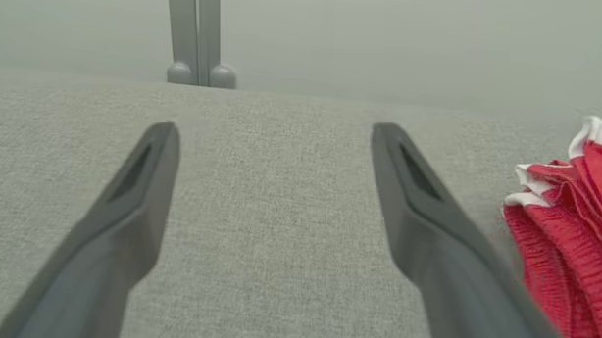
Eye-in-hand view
the depth at point x=335, y=220 (m)?

0.307 metres.

Which is nearest the camera out of point x=438, y=200 and point x=601, y=168?

Point x=438, y=200.

point x=391, y=72 vs point x=195, y=113, which is further away

Point x=391, y=72.

distance camera point x=10, y=82
I need it in m.

0.401 metres.

the depth at point x=107, y=156 (m)?

0.330 metres.

